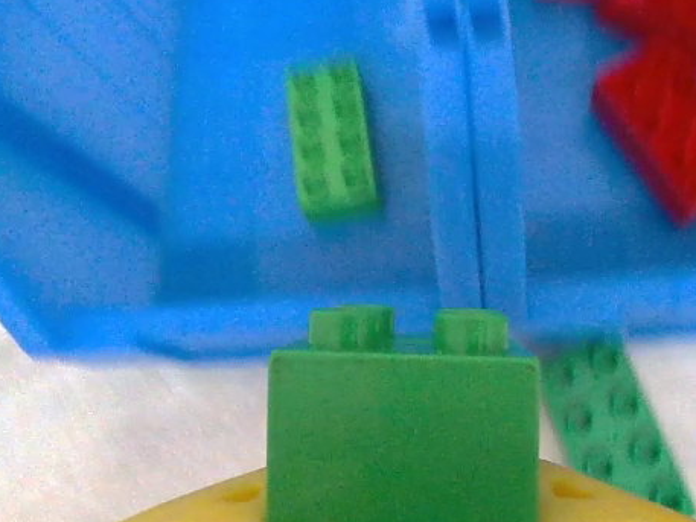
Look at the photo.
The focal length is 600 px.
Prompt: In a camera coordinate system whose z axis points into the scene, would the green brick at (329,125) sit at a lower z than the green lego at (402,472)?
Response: No.

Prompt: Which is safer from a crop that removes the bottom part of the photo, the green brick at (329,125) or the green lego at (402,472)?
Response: The green brick.

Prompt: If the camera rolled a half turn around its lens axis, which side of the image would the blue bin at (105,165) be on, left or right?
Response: Right.

